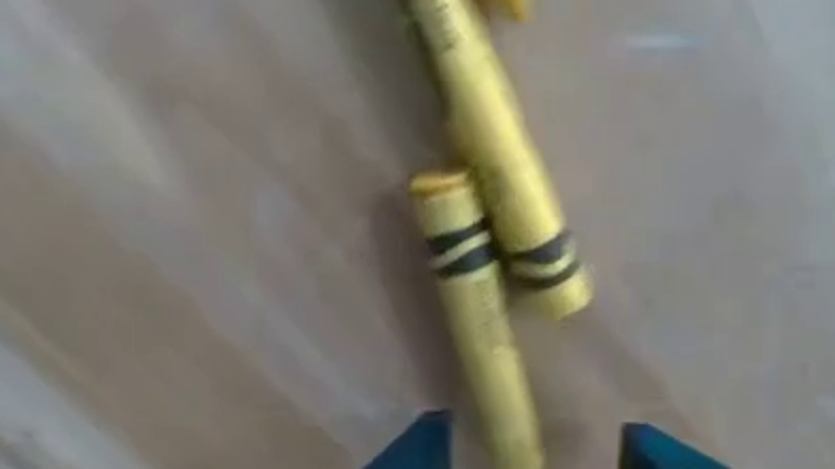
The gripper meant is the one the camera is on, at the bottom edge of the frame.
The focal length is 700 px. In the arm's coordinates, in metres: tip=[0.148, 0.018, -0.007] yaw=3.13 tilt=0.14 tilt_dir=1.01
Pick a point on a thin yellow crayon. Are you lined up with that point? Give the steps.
Thin yellow crayon: at (495, 397)
Spot straight below the gripper: (551, 412)
Offset right in the picture ≈ -0.010 m
Offset up in the picture ≈ 0.006 m
Picture right, in the arm's axes = (cos(yaw), sin(yaw)) = (cos(3.13), sin(3.13)) = (-1.000, 0.012)
Picture up, in the arm's axes = (-sin(yaw), cos(yaw)) = (-0.012, -1.000)
Move = offset right × picture right + offset up × picture up = -0.010 × (-1.000, 0.012) + 0.006 × (-0.012, -1.000) = (0.010, -0.006) m
Target = tip + move = (0.148, 0.018) + (0.010, -0.006) = (0.158, 0.012) m
Length of the move = √(0.010² + (-0.006)²) = 0.012 m
Lined up (within 0.02 m)? 0.012 < 0.02, so yes
